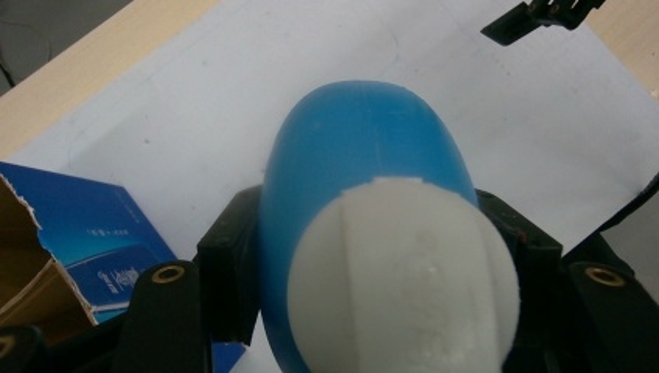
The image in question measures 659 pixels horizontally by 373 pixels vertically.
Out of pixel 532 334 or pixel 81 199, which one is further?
pixel 81 199

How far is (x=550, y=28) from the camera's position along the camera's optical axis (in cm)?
41.4

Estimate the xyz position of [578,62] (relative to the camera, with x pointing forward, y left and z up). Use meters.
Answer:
(0.408, -0.304, 0.152)

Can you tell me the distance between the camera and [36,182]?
274mm

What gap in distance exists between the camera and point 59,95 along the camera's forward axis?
43.8 centimetres

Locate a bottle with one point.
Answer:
(366,170)

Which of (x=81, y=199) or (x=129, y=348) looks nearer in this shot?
(x=129, y=348)

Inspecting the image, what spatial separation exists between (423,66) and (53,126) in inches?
18.46

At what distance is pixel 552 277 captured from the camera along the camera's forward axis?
0.07m

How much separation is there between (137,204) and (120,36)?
225 mm

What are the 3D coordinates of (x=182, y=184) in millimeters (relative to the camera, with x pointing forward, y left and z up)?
(407, 178, 3)

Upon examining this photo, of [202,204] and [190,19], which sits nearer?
[202,204]

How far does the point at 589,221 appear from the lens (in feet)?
1.28

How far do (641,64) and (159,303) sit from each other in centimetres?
56.0

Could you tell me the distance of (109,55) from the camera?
0.44m

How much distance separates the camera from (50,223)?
0.26m

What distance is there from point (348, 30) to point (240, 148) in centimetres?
20.0

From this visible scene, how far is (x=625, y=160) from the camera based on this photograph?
1.294ft
